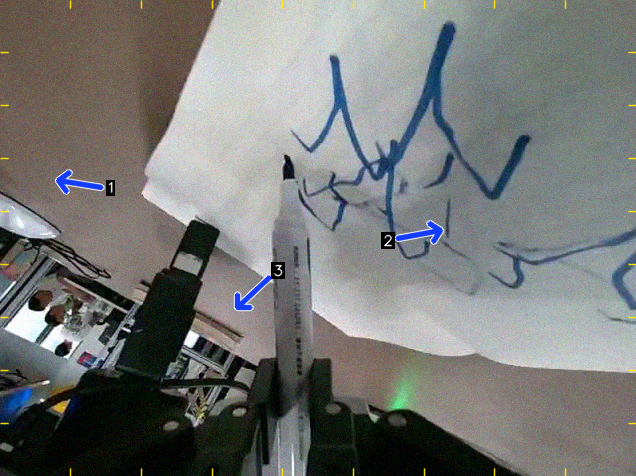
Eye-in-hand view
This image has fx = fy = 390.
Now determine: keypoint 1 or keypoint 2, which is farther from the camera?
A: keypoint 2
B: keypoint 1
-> B
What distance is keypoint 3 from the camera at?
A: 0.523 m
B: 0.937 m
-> A
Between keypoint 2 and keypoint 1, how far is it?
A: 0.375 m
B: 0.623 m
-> A
